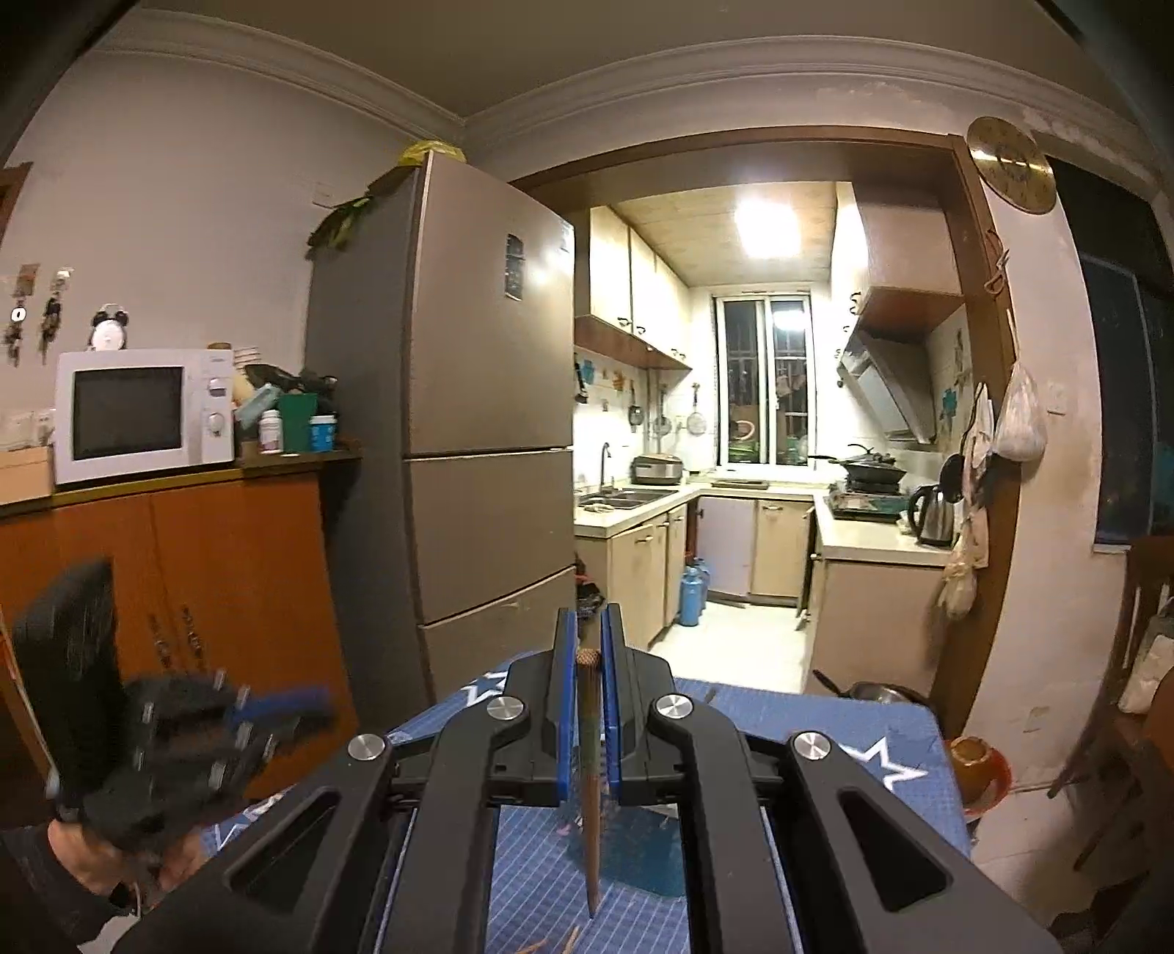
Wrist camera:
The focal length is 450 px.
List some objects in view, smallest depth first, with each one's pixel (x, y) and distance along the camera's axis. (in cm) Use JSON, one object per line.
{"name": "green container", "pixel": [296, 410], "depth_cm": 81.1}
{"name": "silver refrigerator", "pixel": [443, 321], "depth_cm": 84.9}
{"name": "white plastic bag", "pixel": [957, 594], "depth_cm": 95.8}
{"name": "black wok", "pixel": [881, 693], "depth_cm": 121.0}
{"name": "electric kettle", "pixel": [930, 514], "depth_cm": 124.8}
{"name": "black wok", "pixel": [871, 467], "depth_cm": 172.8}
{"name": "blue gas bottle", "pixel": [693, 584], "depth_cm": 264.9}

